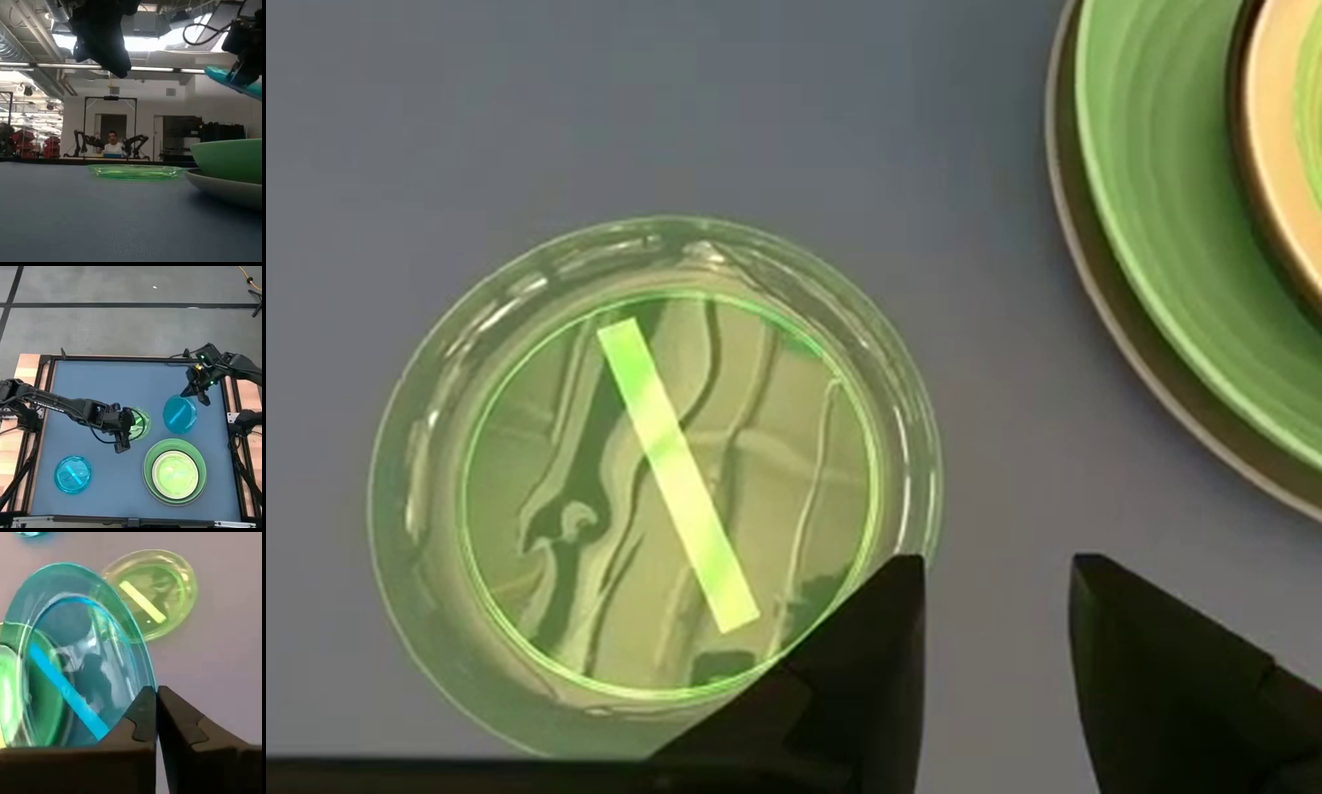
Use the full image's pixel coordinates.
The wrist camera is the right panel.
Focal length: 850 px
L/R of the green plate seen at <656, 479> w.r.t. gripper:
Left
the green plate seen at <656, 479> z-depth:
246 millimeters
